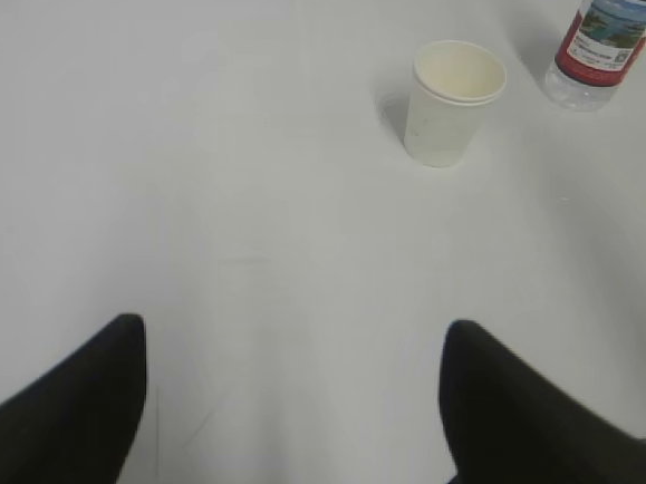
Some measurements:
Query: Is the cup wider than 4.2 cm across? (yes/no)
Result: yes
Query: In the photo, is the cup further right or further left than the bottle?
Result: left
